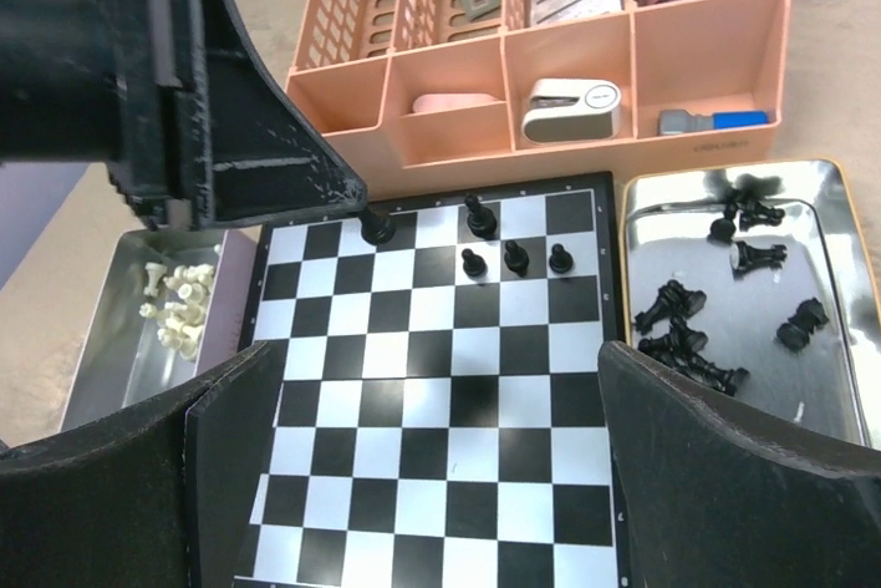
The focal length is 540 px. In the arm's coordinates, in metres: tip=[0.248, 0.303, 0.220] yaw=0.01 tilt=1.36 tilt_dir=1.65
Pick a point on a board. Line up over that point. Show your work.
Board: at (439, 485)
Going straight down, the gripper lands at: (548, 459)
Error right in the image: about -0.066 m
Error up in the image: about -0.011 m
Image right, in the arm's axes = (cos(yaw), sin(yaw)) = (cos(0.01), sin(0.01)) = (1.000, 0.010)
Image up, in the arm's axes = (-sin(yaw), cos(yaw)) = (-0.010, 1.000)
Move = error right * image right + error up * image up = -0.066 * (1.000, 0.010) + (-0.011) * (-0.010, 1.000) = (-0.066, -0.012) m
New position = tip + move = (0.248, 0.303) + (-0.066, -0.012) = (0.182, 0.291) m
Length of the move = sqrt((-0.066)^2 + (-0.012)^2) = 0.067 m
Lined up before moving (within 0.02 m)? 0.067 >= 0.02, so no
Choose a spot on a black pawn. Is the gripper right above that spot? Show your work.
Black pawn: at (560, 263)
Going straight down, the gripper lands at: (548, 459)
Error right in the image: about 0.020 m
Error up in the image: about 0.120 m
Image right, in the arm's axes = (cos(yaw), sin(yaw)) = (cos(0.01), sin(0.01)) = (1.000, 0.010)
Image up, in the arm's axes = (-sin(yaw), cos(yaw)) = (-0.010, 1.000)
Move = error right * image right + error up * image up = 0.020 * (1.000, 0.010) + 0.120 * (-0.010, 1.000) = (0.019, 0.120) m
New position = tip + move = (0.248, 0.303) + (0.019, 0.120) = (0.267, 0.423) m
Length of the move = sqrt(0.019^2 + 0.120^2) = 0.121 m
Lined up (within 0.02 m)? 0.121 >= 0.02, so no
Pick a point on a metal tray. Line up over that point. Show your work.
Metal tray: at (824, 388)
Going straight down, the gripper lands at: (548, 459)
Error right in the image: about 0.152 m
Error up in the image: about 0.031 m
Image right, in the arm's axes = (cos(yaw), sin(yaw)) = (cos(0.01), sin(0.01)) = (1.000, 0.010)
Image up, in the arm's axes = (-sin(yaw), cos(yaw)) = (-0.010, 1.000)
Move = error right * image right + error up * image up = 0.152 * (1.000, 0.010) + 0.031 * (-0.010, 1.000) = (0.152, 0.033) m
New position = tip + move = (0.248, 0.303) + (0.152, 0.033) = (0.400, 0.336) m
Length of the move = sqrt(0.152^2 + 0.033^2) = 0.156 m
Lined up before moving (within 0.02 m)? 0.156 >= 0.02, so no
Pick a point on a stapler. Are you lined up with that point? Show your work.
Stapler: at (575, 105)
Going straight down, the gripper lands at: (548, 459)
Error right in the image: about 0.044 m
Error up in the image: about 0.216 m
Image right, in the arm's axes = (cos(yaw), sin(yaw)) = (cos(0.01), sin(0.01)) = (1.000, 0.010)
Image up, in the arm's axes = (-sin(yaw), cos(yaw)) = (-0.010, 1.000)
Move = error right * image right + error up * image up = 0.044 * (1.000, 0.010) + 0.216 * (-0.010, 1.000) = (0.042, 0.216) m
New position = tip + move = (0.248, 0.303) + (0.042, 0.216) = (0.290, 0.519) m
Length of the move = sqrt(0.042^2 + 0.216^2) = 0.220 m
Lined up (within 0.02 m)? 0.220 >= 0.02, so no
